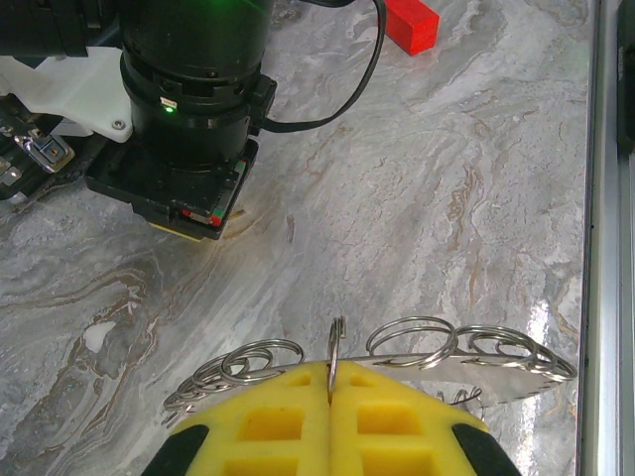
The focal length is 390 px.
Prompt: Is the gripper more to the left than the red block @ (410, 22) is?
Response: Yes.

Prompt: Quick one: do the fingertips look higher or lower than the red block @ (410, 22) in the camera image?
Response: Lower.

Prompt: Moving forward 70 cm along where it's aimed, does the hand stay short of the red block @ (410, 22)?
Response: No.

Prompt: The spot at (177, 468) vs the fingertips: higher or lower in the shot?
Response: Lower.

